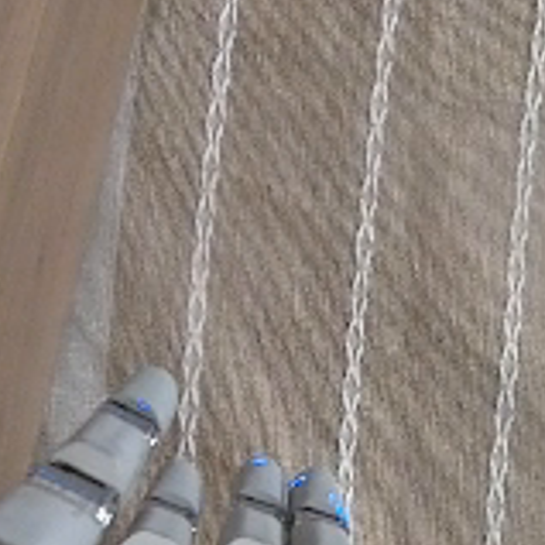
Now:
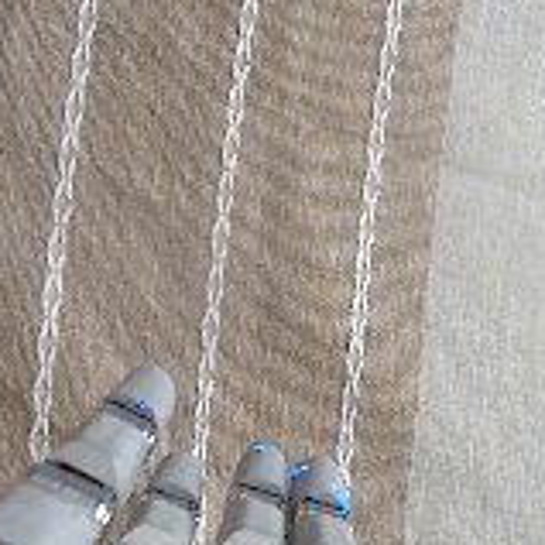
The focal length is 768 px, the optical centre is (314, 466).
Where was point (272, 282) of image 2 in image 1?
[419, 288]
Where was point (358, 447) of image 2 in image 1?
[513, 460]
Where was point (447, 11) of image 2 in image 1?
out of view
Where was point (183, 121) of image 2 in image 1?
[325, 126]
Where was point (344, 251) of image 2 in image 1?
[495, 251]
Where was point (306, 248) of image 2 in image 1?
[455, 249]
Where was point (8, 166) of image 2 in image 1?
[153, 183]
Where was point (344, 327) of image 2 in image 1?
[497, 332]
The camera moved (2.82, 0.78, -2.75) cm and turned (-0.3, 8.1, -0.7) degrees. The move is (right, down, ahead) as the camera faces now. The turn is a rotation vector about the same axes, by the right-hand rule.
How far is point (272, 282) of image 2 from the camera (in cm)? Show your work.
Same point in image 1: (419, 288)
Lens distortion: small, but non-square pixels can throw off triangulation
Estimated depth: about 54.5 cm
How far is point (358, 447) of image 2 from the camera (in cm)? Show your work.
Same point in image 1: (513, 460)
Lens distortion: small
Corrected for the turn = (513, 460) rotated by (0.3, -8.1, 0.7) degrees = (401, 458)
Parallax in x = 401 - 358 = 43 px
Pixels from centre = 401 - 314 = 87 px
Depth = (focal length * move right - pixels from centre * move ahead) / parallax = (768 * 2.82 - 87 * (-2.75)) / 43 = (2165.76 - (-239.25)) / 43 = 2405.01 / 43 = 55.9 cm
